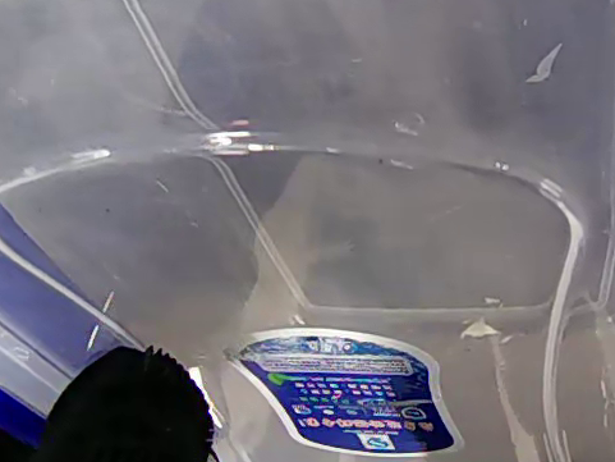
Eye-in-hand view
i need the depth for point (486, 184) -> 13.2 cm
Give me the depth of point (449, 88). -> 11.9 cm
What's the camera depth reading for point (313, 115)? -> 12.9 cm
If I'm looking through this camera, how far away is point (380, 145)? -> 13.0 cm
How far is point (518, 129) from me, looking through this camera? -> 12.2 cm
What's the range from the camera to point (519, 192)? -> 13.2 cm
